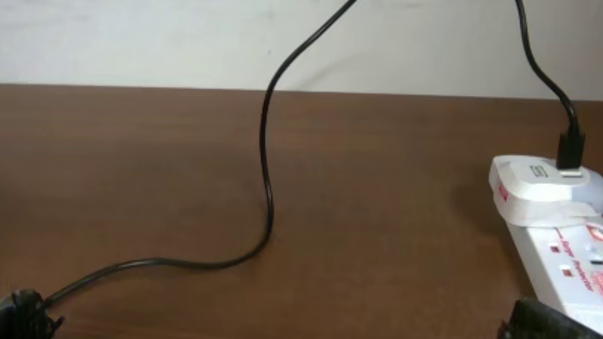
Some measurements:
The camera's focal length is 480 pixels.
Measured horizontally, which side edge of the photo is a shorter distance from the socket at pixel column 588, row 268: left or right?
Right.
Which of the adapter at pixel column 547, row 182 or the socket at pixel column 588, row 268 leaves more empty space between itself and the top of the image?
The socket.
